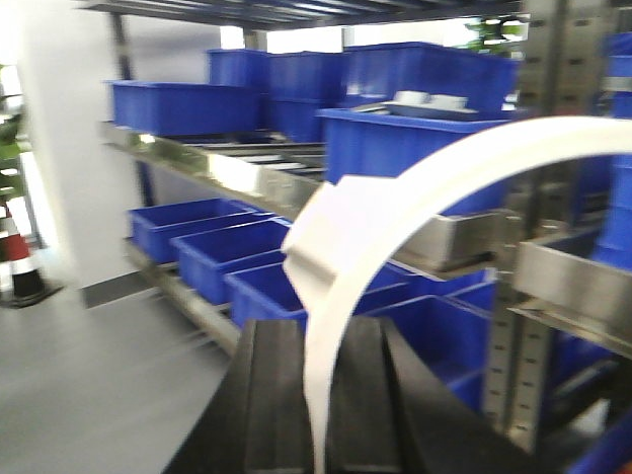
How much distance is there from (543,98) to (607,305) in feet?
1.04

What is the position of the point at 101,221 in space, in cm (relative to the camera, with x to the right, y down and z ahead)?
(-99.5, -7.4, 234.8)

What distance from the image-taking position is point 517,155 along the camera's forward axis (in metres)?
0.09

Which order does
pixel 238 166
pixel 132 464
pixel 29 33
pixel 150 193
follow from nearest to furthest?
pixel 238 166 < pixel 132 464 < pixel 29 33 < pixel 150 193

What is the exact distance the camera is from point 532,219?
83.9 centimetres

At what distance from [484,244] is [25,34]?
76.54 inches

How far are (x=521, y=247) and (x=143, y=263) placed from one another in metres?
1.67

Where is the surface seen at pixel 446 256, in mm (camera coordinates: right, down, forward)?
(215, 32, 831)

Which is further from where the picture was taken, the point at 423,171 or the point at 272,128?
the point at 272,128

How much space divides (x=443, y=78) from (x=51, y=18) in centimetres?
155.8

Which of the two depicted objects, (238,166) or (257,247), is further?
(257,247)

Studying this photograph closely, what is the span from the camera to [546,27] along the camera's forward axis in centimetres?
77.0

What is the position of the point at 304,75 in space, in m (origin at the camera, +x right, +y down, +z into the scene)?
(-0.041, -0.571, 1.756)

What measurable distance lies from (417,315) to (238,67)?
1.20 meters

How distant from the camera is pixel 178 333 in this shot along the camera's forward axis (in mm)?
2200

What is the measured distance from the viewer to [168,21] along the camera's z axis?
2261 millimetres

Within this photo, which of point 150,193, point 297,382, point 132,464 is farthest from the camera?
point 150,193

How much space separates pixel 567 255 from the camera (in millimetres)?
708

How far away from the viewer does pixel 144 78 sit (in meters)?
2.24

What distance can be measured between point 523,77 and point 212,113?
1.28 metres

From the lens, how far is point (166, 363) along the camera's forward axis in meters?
1.99

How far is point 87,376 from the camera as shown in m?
1.96

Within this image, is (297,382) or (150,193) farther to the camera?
(150,193)
